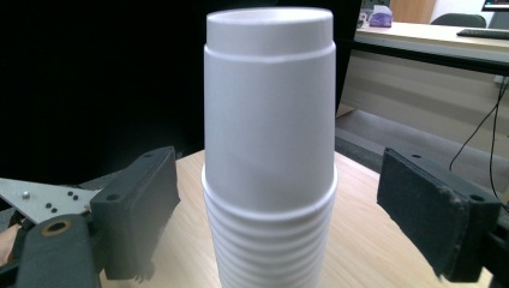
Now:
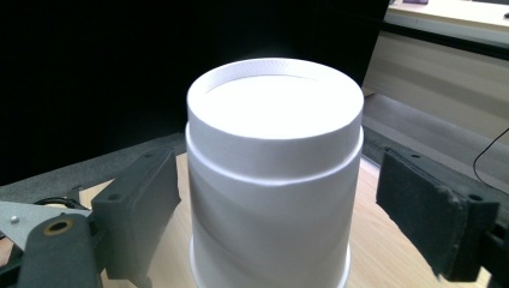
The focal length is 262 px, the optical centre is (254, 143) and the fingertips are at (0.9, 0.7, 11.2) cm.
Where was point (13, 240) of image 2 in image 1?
[25, 217]
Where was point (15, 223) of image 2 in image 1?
[26, 199]
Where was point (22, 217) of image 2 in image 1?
[32, 194]
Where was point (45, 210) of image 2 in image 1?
[54, 191]
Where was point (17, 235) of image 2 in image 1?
[28, 209]
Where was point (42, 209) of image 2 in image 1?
[51, 190]
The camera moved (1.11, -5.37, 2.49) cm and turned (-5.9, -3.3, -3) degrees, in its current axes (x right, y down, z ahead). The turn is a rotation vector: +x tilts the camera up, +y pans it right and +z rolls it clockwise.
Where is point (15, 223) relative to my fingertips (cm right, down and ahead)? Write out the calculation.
Same point in image 1: (26, 199)
Lens distortion: small
Without the rotation = (26, 199) rotated by (5.9, 3.3, 3) degrees = (52, 159)
Disparity in y = 159 − 223 = -64 px
Pixels from centre = 159 − 143 = 16 px
Depth = (focal length × move down − pixels from centre × move ahead) ÷ disparity = (262 × (-5.37) − 16 × 2.49) ÷ (-64) = (-1406.94 − 39.84) ÷ (-64) = -1446.78 ÷ (-64) = 22.6 cm
Right of the camera ≈ -20.8 cm
Down from the camera ≈ 7.0 cm
Offset = (right, down, depth) − fingertips = (-20.8, 7.0, 22.6) − (0.9, 0.7, 11.2) = (-21.7, 6.3, 11.4) cm
Between the fingers? no
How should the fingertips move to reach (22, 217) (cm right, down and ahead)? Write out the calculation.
Same point in image 1: (32, 194)
Lens distortion: small
Without the rotation = (32, 194) rotated by (5.9, 3.3, 3) degrees = (58, 154)
Disparity in y = 154 − 217 = -63 px
Pixels from centre = 154 − 143 = 11 px
Depth = (focal length × move down − pixels from centre × move ahead) ÷ disparity = (262 × (-5.37) − 11 × 2.49) ÷ (-63) = (-1406.94 − 27.39) ÷ (-63) = -1434.33 ÷ (-63) = 22.8 cm
Right of the camera ≈ -20.4 cm
Down from the camera ≈ 6.6 cm
Offset = (right, down, depth) − fingertips = (-20.4, 6.6, 22.8) − (0.9, 0.7, 11.2) = (-21.3, 5.9, 11.6) cm
Between the fingers? no
